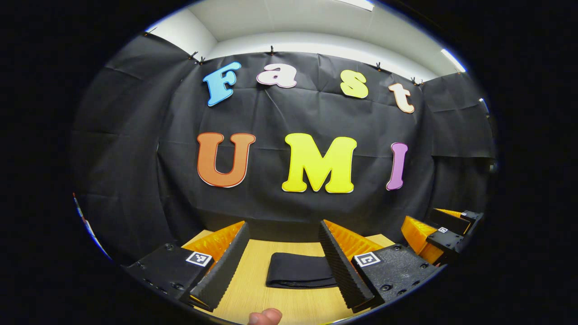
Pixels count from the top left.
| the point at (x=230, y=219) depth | 63.4 centimeters |
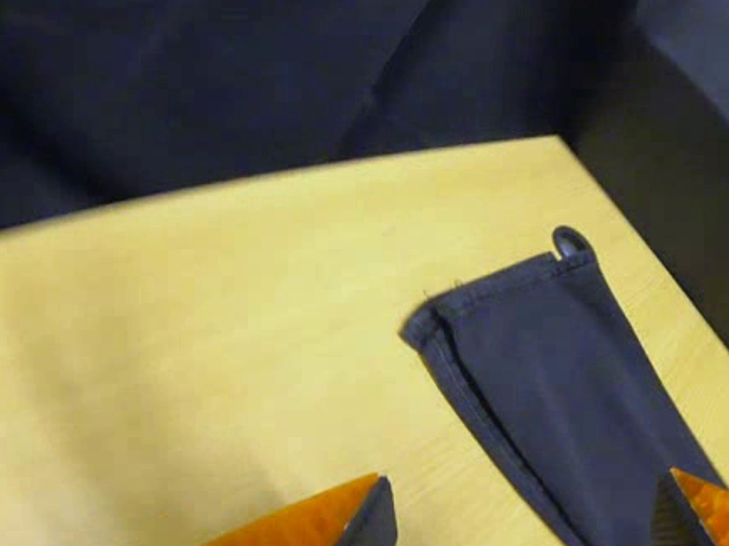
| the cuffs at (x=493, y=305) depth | 35.0 centimeters |
